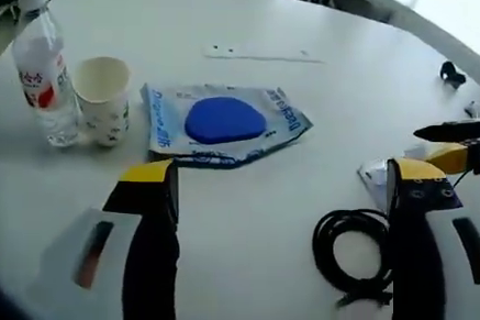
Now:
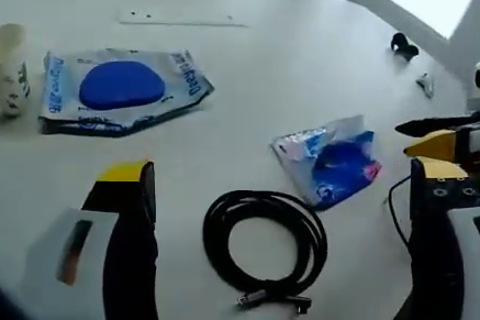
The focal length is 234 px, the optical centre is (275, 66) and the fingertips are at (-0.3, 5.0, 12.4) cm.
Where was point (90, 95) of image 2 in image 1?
[197, 130]
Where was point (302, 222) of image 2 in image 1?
[383, 233]
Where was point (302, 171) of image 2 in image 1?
[383, 193]
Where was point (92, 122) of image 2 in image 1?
[206, 156]
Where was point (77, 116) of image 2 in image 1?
[190, 150]
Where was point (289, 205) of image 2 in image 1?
[377, 220]
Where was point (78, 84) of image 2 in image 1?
[183, 118]
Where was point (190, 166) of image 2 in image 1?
[298, 192]
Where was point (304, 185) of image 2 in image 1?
[385, 205]
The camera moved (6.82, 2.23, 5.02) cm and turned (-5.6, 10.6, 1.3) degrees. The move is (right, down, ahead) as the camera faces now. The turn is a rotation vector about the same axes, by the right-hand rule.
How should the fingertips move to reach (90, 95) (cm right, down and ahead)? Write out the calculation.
Same point in image 1: (197, 130)
Lens distortion: too large to triangulate
Estimated depth ≈ 19.9 cm
Right of the camera ≈ -20.7 cm
Down from the camera ≈ 3.2 cm
Offset = (right, down, depth) - fingertips = (-20.7, 3.2, 19.9) - (-0.3, 5.0, 12.4) = (-20.4, -1.8, 7.5) cm
Would closing now pinch that exact spot? no
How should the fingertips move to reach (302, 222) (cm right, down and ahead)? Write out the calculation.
Same point in image 1: (383, 233)
Lens distortion: too large to triangulate
Estimated depth ≈ 19.1 cm
Right of the camera ≈ 2.7 cm
Down from the camera ≈ 15.3 cm
Offset = (right, down, depth) - fingertips = (2.7, 15.3, 19.1) - (-0.3, 5.0, 12.4) = (3.0, 10.3, 6.7) cm
Would closing now pinch that exact spot? no
